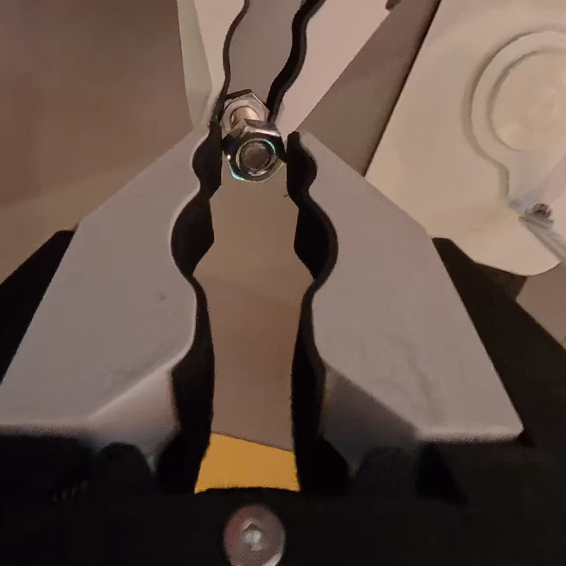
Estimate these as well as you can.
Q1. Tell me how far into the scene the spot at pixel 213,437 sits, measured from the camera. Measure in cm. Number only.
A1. 40.3

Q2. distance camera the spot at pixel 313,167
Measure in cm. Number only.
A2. 11.3

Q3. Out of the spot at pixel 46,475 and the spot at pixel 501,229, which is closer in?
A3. spot at pixel 46,475

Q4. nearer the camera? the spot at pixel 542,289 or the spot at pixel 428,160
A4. spot at pixel 428,160

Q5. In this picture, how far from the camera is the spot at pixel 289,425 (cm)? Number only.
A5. 41.7

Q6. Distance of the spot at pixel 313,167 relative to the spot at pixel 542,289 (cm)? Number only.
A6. 34.3

